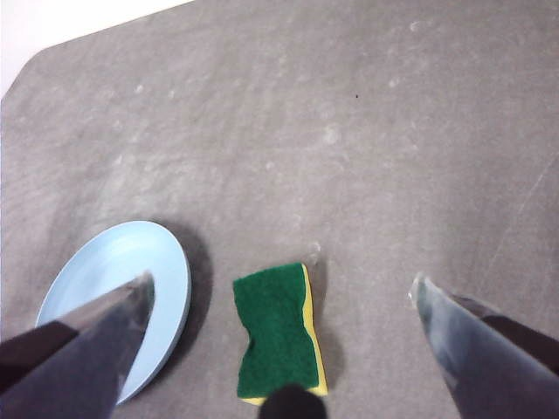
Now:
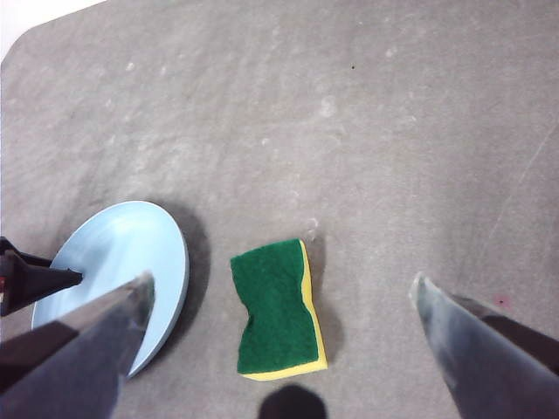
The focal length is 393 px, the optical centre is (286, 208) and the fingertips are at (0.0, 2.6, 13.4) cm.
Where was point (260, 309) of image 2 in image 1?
[261, 332]
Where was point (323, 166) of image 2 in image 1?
[326, 191]
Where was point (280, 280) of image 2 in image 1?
[282, 304]
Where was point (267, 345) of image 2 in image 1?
[268, 369]
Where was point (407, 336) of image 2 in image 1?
[408, 364]
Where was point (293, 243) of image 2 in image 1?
[296, 266]
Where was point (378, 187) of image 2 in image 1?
[380, 213]
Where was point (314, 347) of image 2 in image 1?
[315, 373]
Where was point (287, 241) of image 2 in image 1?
[290, 264]
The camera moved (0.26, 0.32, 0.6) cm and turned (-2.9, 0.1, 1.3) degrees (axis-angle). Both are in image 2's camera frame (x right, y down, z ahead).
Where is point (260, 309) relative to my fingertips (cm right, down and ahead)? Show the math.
In image 1: (261, 332)
Lens distortion: small
Without the rotation = (261, 332) rotated by (2.9, -0.1, -1.3) degrees = (263, 311)
Parallax in x = 263 - 260 = 3 px, too small to triangulate
Depth by eye ≈ 31.4 cm
Right of the camera = (x - centre x) × depth / focal length = (260 - 286) × 31.4 / 393 = -2.1 cm
Down from the camera = (y - centre y) × depth / focal length = (309 - 208) × 31.4 / 393 = 8.1 cm
From the fingertips = (right, down, depth) - fingertips = (-2.1, 8.1, 31.4) - (0.0, 2.6, 13.4) = (-2.1, 5.5, 18.0) cm
Between the fingers? no
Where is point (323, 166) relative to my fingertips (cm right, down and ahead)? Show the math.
In image 1: (326, 191)
Lens distortion: small
Without the rotation = (326, 191) rotated by (2.9, -0.1, -1.3) degrees = (325, 170)
Parallax in y = 170 - 166 = 4 px, too small to triangulate
Depth by eye ≈ 38.6 cm
Right of the camera = (x - centre x) × depth / focal length = (323 - 286) × 38.6 / 393 = 3.6 cm
Down from the camera = (y - centre y) × depth / focal length = (166 - 208) × 38.6 / 393 = -4.1 cm
From the fingertips = (right, down, depth) - fingertips = (3.6, -4.1, 38.6) - (0.0, 2.6, 13.4) = (3.6, -6.7, 25.2) cm
Between the fingers? no
